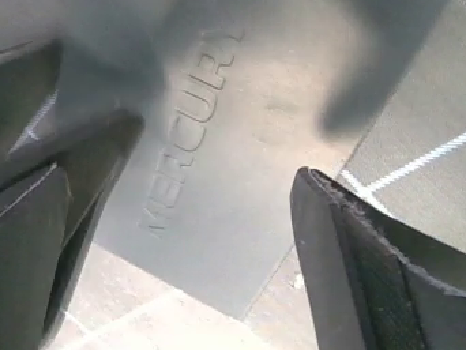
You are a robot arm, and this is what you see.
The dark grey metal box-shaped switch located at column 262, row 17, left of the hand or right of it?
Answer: I'm going with right.
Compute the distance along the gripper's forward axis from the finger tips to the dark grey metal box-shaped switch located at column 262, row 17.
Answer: I'd say 3.2 centimeters.
